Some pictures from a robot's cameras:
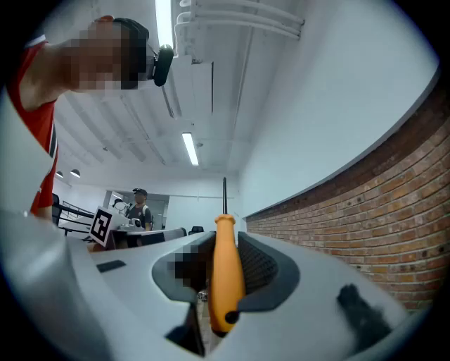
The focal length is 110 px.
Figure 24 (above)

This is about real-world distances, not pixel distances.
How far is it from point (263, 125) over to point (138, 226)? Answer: Approx. 213 centimetres.
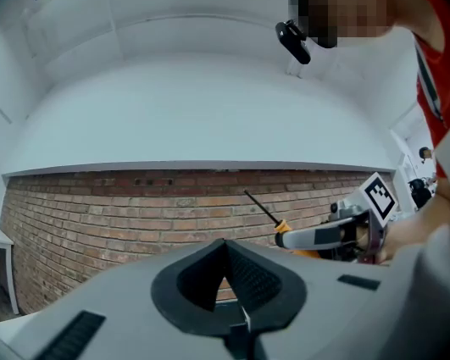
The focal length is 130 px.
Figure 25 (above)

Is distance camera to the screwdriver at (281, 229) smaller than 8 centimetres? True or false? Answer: False.
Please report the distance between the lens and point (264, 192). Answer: Approx. 74 centimetres.
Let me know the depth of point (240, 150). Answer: Approx. 66 centimetres.
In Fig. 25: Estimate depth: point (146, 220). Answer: Approx. 58 centimetres.
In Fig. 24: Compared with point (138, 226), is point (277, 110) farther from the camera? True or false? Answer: True.
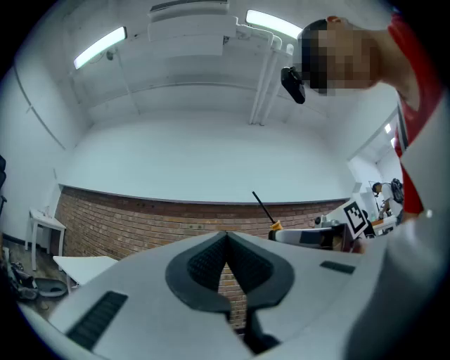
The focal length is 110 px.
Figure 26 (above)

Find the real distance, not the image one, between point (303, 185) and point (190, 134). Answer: Approx. 170 centimetres.
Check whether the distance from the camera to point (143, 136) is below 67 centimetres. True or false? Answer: False.
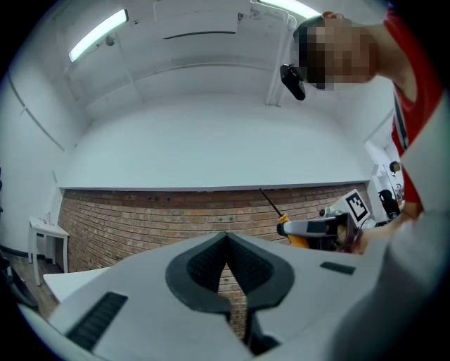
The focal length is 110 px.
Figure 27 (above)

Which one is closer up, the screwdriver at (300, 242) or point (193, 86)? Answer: The screwdriver at (300, 242).
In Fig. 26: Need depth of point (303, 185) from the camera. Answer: Approx. 121 centimetres.
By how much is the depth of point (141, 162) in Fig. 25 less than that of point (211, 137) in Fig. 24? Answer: 213 centimetres.
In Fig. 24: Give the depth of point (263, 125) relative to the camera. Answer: Approx. 177 centimetres.
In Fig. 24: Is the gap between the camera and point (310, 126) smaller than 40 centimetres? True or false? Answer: False.
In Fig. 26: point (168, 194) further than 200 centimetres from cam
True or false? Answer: False.
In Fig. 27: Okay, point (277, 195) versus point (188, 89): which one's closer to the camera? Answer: Point (277, 195).
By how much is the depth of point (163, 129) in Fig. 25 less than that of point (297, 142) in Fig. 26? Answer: 101 centimetres.
